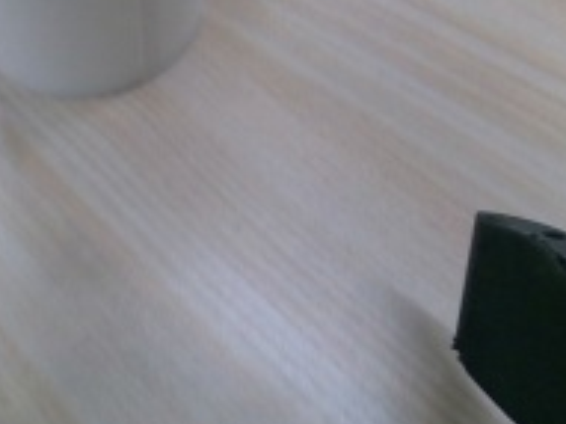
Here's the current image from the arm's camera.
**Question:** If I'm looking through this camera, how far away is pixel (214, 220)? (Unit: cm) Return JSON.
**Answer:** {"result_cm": 12.9}

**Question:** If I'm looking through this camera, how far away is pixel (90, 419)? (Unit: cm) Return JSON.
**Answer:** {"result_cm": 10.7}

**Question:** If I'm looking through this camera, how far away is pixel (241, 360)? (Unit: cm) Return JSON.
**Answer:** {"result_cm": 11.5}

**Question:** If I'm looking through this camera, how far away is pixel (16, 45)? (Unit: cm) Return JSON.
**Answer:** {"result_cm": 12.8}

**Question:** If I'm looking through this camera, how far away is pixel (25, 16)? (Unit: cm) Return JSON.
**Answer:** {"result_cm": 11.9}

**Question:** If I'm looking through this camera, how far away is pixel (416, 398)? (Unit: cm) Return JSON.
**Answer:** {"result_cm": 11.6}

